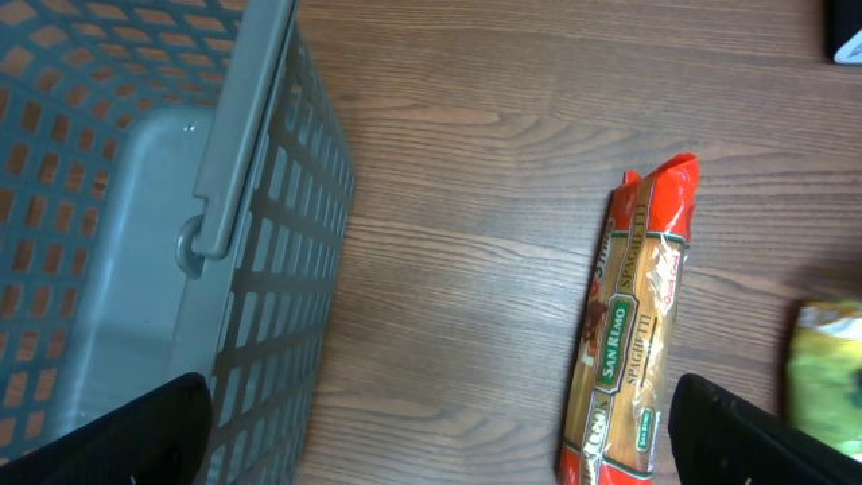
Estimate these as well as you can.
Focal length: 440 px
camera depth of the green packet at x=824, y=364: 13.4 inches
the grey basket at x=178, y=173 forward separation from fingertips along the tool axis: 14.1 inches
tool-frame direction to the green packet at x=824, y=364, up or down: Down
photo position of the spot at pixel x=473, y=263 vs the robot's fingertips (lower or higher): Higher
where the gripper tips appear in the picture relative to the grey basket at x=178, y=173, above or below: Below
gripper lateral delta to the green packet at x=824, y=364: Right 12.1 inches
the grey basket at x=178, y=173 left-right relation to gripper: Left
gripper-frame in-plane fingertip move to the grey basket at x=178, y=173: Left 10.3 inches / down 2.3 inches
